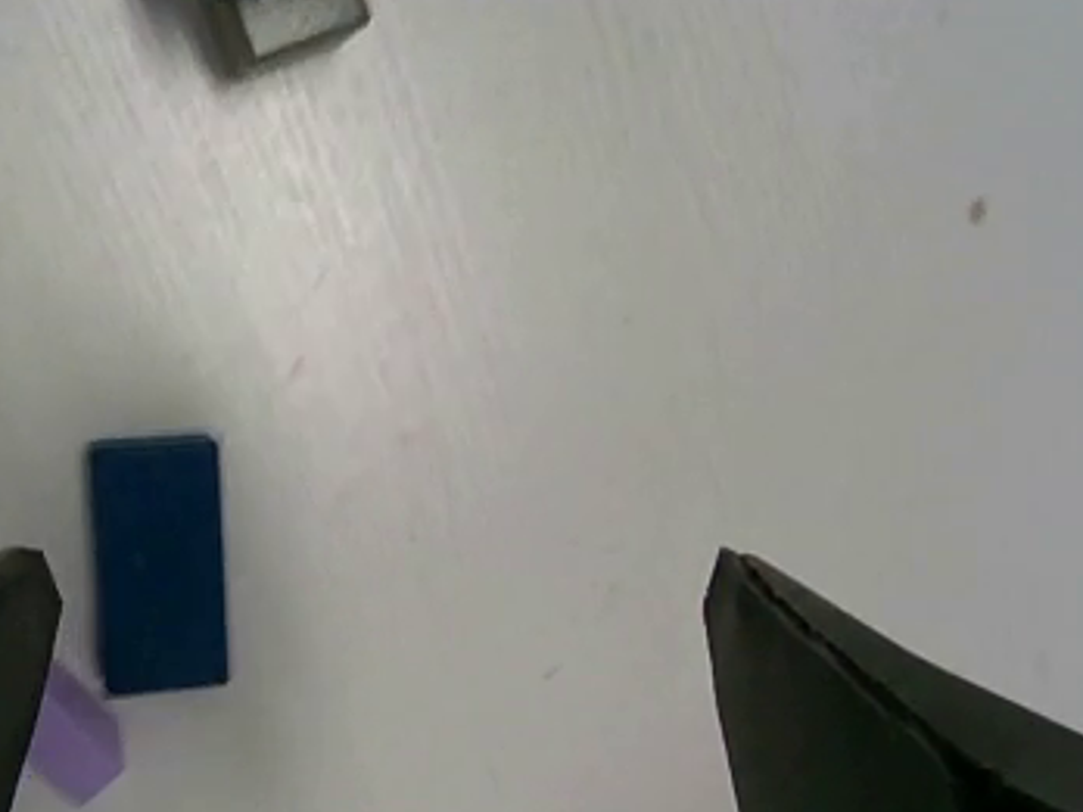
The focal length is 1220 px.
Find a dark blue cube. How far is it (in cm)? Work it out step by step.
Location: (157, 486)
Edges: (151, 441), (167, 689)
Apparent span = √((167 - 151)² + (689 - 441)²) = 249 px
True span ≈ 5.9 cm
Depth = focal length · true span / apparent span = 1220 · 5.9 / 249 = 28.9 cm
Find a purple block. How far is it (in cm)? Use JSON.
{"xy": [73, 751], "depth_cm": 26.8}
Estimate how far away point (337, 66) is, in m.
0.291
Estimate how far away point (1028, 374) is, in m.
0.364
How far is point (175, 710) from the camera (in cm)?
30.3
